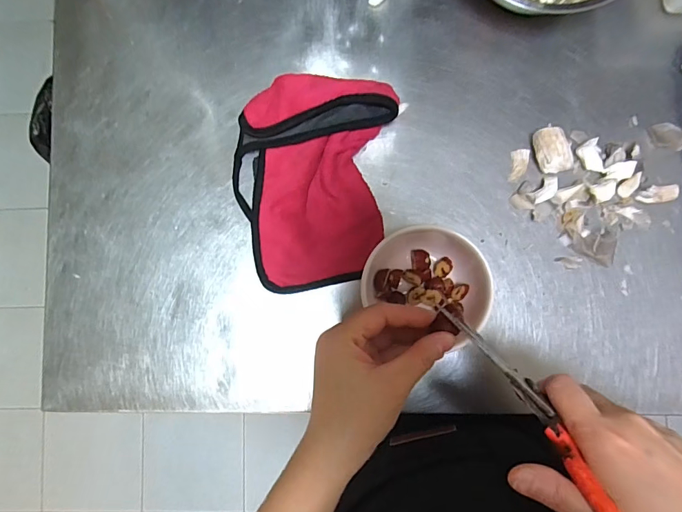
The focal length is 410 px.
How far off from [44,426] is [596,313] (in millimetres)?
1410

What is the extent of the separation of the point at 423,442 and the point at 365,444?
0.569 ft

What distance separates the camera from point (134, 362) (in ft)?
1.390

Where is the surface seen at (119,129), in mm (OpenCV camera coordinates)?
(-238, -136, 435)

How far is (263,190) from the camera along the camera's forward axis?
407 mm

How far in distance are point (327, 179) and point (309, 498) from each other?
0.279m

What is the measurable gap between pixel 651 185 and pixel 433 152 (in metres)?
0.217

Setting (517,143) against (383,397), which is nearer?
(383,397)

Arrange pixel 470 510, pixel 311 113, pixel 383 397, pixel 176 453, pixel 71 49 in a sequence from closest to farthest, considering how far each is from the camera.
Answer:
pixel 383 397 < pixel 470 510 < pixel 311 113 < pixel 71 49 < pixel 176 453

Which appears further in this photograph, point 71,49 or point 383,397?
point 71,49

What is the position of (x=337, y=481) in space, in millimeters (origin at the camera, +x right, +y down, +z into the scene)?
(-2, 139, 253)

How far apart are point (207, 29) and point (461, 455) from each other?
0.495 meters

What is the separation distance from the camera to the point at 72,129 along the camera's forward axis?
0.433m

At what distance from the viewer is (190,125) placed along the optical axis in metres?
0.434

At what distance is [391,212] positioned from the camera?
0.425 metres

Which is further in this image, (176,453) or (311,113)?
(176,453)

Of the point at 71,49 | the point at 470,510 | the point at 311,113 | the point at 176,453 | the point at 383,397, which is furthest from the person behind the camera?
the point at 176,453

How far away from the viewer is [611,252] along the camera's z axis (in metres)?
0.411

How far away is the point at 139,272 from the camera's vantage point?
0.429 meters

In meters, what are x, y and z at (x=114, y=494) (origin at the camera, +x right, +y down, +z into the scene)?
(-0.666, 0.698, 1.188)

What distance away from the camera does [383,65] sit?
0.435m

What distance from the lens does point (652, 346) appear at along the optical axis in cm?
41.6

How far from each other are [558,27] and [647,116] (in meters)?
0.130
